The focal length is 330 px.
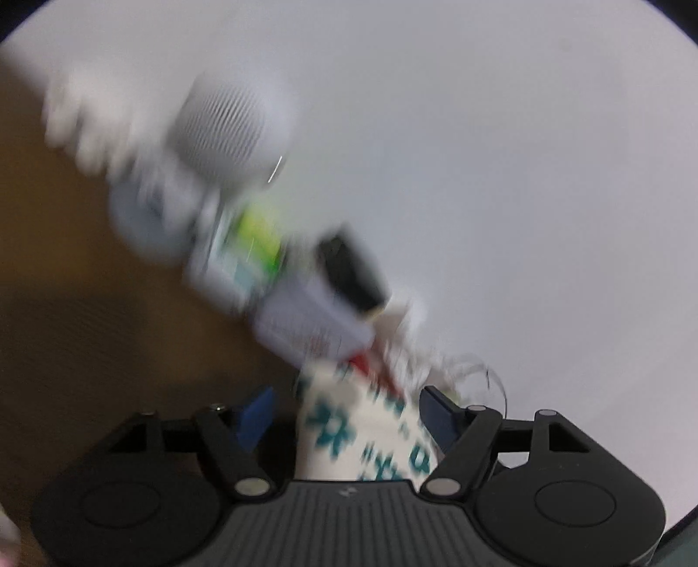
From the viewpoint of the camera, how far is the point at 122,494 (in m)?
0.045

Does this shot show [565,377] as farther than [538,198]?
Yes

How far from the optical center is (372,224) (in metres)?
0.292

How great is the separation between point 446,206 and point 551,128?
0.489 ft

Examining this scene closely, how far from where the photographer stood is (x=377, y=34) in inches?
7.01

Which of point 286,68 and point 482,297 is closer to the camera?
point 286,68

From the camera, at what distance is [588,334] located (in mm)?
482

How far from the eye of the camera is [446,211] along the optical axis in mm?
295

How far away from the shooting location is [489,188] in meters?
0.283

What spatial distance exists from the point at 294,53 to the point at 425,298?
0.935ft

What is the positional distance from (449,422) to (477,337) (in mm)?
342

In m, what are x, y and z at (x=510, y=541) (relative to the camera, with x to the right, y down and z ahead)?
(0.028, 0.040, 0.040)

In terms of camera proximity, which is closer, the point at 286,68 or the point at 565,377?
the point at 286,68

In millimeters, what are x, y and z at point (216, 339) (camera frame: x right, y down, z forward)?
(-87, 20, 194)

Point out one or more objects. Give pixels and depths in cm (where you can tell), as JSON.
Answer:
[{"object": "black box", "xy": [354, 275], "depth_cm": 25.3}, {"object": "brown wooden table", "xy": [87, 349], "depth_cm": 10.8}, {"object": "cloth", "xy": [362, 428]}, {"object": "pale tin", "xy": [306, 323], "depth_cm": 25.7}]

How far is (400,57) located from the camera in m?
0.193

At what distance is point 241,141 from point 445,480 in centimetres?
18.6

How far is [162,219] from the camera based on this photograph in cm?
18.5
